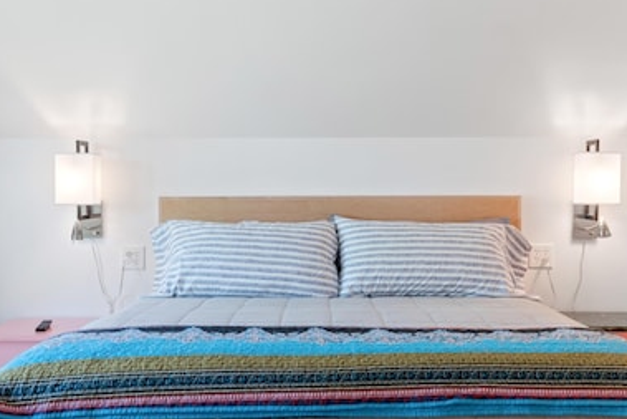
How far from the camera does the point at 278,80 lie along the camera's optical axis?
123 inches

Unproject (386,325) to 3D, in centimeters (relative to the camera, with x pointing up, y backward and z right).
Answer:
(-37, -220, 23)

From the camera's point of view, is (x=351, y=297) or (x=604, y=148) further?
(x=604, y=148)

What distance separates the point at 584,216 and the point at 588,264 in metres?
0.24

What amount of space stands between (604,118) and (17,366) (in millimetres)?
2686

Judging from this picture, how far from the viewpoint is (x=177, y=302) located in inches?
104

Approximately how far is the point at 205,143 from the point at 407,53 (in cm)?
106

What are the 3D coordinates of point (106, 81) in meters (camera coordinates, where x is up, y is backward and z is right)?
(0.58, -3.14, -0.94)

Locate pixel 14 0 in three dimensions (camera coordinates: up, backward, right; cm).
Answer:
(86, -285, -123)

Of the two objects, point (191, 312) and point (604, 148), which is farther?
point (604, 148)

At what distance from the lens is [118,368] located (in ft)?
5.73

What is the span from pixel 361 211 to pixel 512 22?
108 centimetres

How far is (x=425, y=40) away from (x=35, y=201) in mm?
1992

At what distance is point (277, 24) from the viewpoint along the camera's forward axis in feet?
9.57

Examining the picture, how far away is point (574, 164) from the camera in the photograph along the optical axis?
126 inches

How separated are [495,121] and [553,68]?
0.36 m

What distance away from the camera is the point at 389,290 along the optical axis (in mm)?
2809

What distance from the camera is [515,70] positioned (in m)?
3.04

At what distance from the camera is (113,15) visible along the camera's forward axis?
9.48 feet

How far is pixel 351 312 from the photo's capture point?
2.42 m

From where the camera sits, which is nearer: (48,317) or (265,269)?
(265,269)
